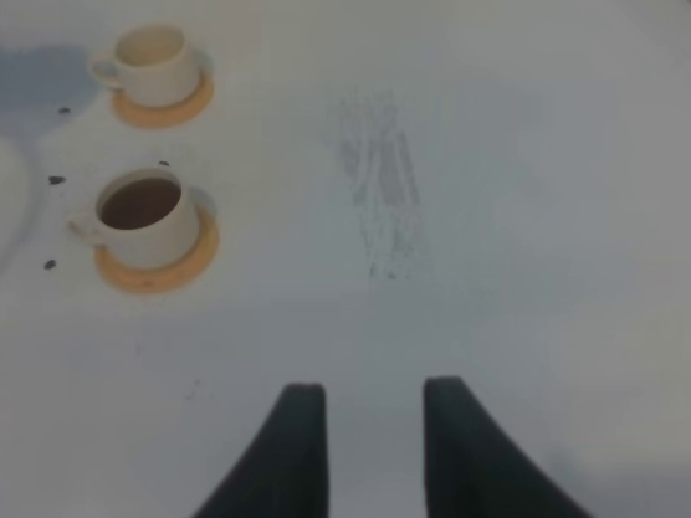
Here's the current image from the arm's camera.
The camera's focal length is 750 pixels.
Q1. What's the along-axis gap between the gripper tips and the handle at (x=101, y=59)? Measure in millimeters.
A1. Something like 416 millimeters.

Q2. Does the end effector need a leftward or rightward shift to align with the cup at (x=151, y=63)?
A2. The answer is left.

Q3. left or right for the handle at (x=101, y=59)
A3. Confirmed: left.

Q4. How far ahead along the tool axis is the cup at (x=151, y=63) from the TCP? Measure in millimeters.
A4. 425 millimeters or so.

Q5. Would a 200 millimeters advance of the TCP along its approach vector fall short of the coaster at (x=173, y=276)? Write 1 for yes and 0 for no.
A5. 1

